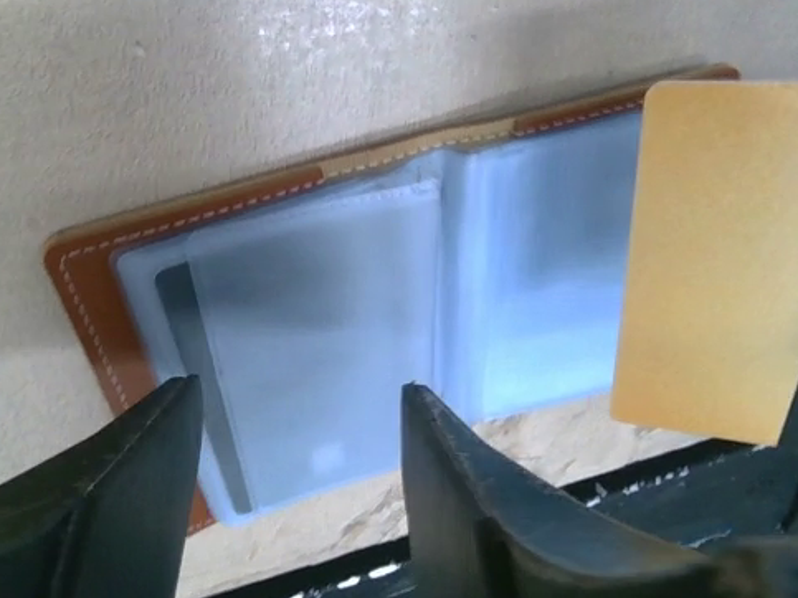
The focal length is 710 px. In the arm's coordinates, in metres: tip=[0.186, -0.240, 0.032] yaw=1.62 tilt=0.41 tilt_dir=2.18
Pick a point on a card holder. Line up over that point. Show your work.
Card holder: at (410, 260)
Going straight down, the gripper lands at: (273, 341)
Gap right in the picture ~ 0.034 m
Gap up in the picture ~ 0.014 m
Picture right, in the arm's axes = (cos(yaw), sin(yaw)) = (cos(1.62), sin(1.62)) = (-0.049, 0.999)
Picture up, in the arm's axes = (-sin(yaw), cos(yaw)) = (-0.999, -0.049)
Move = gap right * picture right + gap up * picture up = 0.034 * (-0.049, 0.999) + 0.014 * (-0.999, -0.049) = (-0.016, 0.033) m
New position = tip + move = (0.186, -0.240) + (-0.016, 0.033) = (0.170, -0.207) m
Length of the move = sqrt((-0.016)**2 + 0.033**2) = 0.037 m
Lined up before the move (within 0.02 m)? 0.037 >= 0.02, so no
